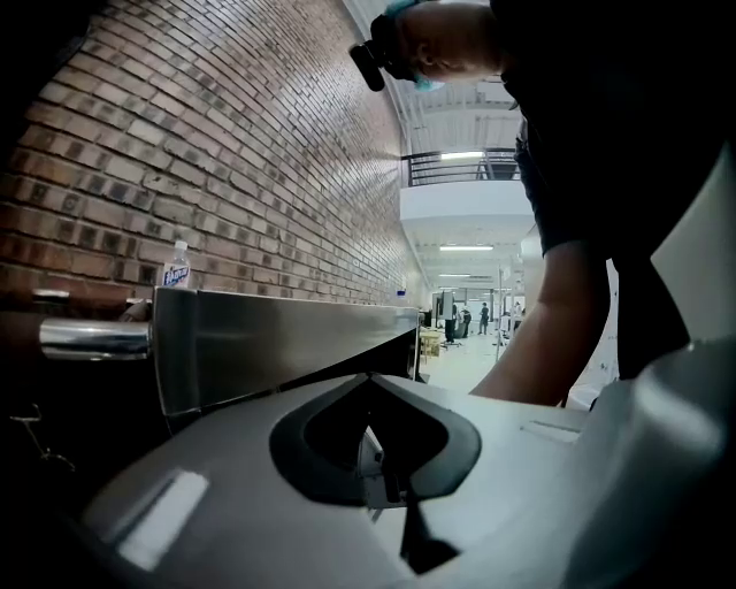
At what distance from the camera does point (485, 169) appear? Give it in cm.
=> 233.2 centimetres
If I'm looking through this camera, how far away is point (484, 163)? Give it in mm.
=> 2318 millimetres
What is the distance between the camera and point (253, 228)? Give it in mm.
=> 544 millimetres
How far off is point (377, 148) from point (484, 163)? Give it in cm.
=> 215.5 centimetres
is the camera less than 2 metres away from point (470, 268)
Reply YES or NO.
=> NO
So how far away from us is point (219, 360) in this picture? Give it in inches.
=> 3.5 inches
